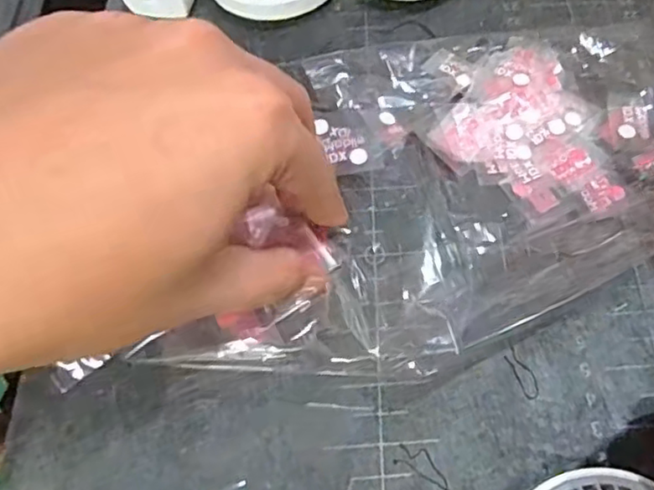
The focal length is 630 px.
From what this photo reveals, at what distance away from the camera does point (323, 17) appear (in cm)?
30.4

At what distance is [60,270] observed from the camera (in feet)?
0.477

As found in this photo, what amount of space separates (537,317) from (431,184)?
2.67 inches

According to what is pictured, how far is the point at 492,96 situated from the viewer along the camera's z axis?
26.5 centimetres

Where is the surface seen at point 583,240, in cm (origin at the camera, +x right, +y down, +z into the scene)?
(10.0, -0.2, 23.2)

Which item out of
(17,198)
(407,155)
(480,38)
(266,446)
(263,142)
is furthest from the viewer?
(480,38)

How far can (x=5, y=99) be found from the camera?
15.2 centimetres

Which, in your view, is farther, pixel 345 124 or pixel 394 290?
pixel 345 124

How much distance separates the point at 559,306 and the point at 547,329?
1.0cm

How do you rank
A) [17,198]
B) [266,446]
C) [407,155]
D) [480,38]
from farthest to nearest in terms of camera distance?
1. [480,38]
2. [407,155]
3. [266,446]
4. [17,198]

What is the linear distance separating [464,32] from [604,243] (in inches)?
4.90

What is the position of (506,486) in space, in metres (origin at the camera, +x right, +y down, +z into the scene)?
(0.060, 0.079, 0.205)

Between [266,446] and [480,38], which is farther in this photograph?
[480,38]

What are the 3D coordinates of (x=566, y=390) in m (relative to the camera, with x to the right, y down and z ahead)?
(0.085, 0.051, 0.215)

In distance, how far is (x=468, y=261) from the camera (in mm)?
238

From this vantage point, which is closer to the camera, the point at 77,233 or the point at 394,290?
the point at 77,233

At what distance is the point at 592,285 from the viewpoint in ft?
0.743

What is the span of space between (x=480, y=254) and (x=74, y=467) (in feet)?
0.515

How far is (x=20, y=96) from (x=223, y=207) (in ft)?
0.166

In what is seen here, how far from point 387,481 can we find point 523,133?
146 millimetres

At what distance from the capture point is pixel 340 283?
0.240m

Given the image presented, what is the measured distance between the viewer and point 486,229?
243mm

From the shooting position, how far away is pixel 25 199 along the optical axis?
142 mm
